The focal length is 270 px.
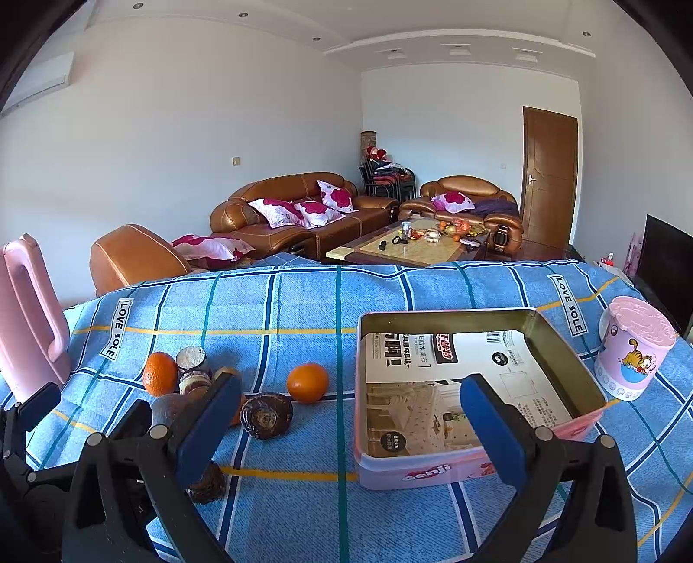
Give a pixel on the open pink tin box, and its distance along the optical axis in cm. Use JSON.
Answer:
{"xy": [421, 411], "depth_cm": 20.3}

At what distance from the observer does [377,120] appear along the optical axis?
3682mm

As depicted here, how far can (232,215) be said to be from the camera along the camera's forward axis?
82.69 inches

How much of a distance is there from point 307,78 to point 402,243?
284.5cm

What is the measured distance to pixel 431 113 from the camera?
3.248m

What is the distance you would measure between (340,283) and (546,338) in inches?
9.47

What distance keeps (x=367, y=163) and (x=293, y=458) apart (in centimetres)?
407.9

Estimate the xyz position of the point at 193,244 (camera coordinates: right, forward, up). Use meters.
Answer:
(-0.842, 1.240, 0.290)

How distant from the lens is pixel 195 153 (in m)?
1.850

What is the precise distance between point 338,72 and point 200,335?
439.3 cm

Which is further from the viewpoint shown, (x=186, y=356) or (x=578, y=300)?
(x=578, y=300)

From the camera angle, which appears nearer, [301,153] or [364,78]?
[301,153]

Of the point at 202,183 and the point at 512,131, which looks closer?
the point at 202,183

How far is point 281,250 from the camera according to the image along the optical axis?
1.850 m

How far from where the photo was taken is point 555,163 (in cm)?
265.4

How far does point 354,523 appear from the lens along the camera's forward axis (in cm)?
12.3

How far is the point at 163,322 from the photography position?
0.279 metres

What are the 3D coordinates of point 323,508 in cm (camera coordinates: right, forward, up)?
(-1.7, 13.3, -13.7)
